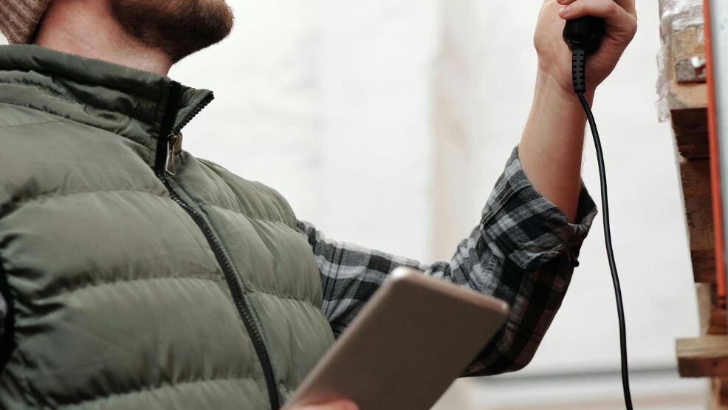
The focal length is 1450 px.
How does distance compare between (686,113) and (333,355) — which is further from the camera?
(686,113)

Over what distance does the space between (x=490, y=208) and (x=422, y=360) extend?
72 centimetres

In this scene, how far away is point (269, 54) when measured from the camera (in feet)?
22.0

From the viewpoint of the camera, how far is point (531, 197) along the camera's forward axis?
218 cm

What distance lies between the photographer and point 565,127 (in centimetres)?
217

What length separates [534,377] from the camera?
5962 mm

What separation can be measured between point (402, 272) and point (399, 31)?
483cm

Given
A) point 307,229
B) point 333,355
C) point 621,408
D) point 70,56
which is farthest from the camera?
point 621,408

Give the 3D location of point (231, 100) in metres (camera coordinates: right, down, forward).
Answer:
(-0.62, -0.48, 6.70)

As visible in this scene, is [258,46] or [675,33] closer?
[675,33]

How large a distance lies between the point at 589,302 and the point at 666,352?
14.3 inches

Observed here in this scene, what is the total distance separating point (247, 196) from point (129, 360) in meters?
0.55

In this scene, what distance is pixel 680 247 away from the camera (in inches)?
233

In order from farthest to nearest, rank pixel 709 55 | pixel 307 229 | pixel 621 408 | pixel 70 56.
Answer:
pixel 621 408, pixel 307 229, pixel 70 56, pixel 709 55

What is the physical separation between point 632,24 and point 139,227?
2.56 ft

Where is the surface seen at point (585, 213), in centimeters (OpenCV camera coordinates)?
(34, 1, 225)

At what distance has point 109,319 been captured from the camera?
171 cm

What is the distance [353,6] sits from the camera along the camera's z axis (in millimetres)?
6260

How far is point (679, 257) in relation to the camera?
5.93 metres

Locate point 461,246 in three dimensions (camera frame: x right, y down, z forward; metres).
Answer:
(0.16, 0.07, 2.33)

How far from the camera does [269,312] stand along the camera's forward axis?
195cm

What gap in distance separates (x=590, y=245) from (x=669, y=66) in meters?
4.08
